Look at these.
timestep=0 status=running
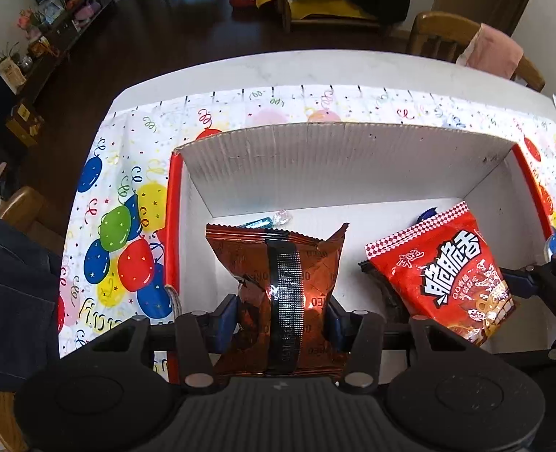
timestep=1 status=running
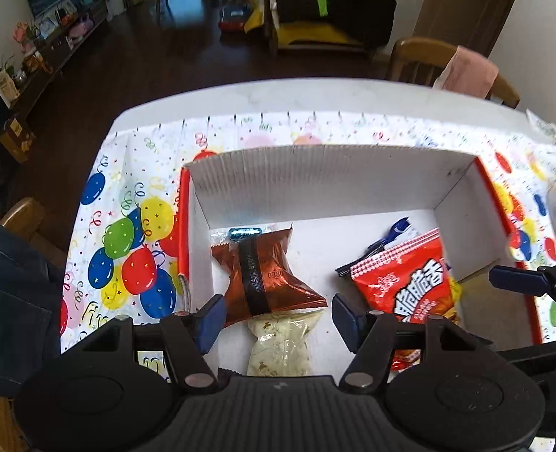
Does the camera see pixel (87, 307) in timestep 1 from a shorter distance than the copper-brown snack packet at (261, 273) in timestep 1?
no
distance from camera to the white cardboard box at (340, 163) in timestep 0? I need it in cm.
19.6
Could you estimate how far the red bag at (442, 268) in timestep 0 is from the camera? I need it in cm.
15.8
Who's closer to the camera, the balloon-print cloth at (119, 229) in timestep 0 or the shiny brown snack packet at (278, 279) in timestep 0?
shiny brown snack packet
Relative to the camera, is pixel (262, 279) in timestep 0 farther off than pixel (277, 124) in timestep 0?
no
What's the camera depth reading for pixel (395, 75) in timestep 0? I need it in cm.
33.4
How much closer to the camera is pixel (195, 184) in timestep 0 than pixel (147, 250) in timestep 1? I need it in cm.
7.7
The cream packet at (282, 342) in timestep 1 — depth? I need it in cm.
20.0
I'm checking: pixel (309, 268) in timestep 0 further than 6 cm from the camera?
yes
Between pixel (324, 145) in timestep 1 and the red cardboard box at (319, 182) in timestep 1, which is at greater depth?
red cardboard box at (319, 182) in timestep 1
